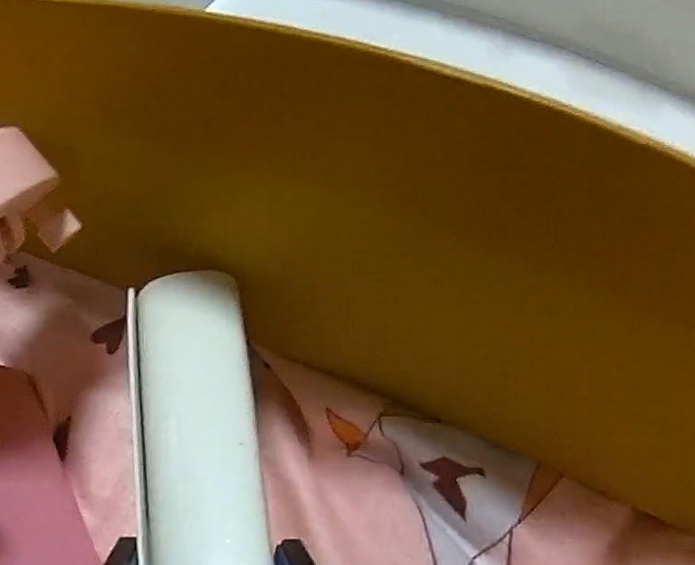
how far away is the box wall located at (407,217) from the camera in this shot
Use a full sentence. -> The box wall located at (407,217) is at a depth of 0.135 m.
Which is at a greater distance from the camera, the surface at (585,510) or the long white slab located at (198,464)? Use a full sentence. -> Of the pair the surface at (585,510) and the long white slab located at (198,464), the one farther out is the surface at (585,510).
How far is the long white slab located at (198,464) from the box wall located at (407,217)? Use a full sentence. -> The real-world distance between the long white slab located at (198,464) and the box wall located at (407,217) is approximately 0.064 m.
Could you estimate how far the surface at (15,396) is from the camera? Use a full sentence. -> The camera depth at the surface at (15,396) is 0.181 m.
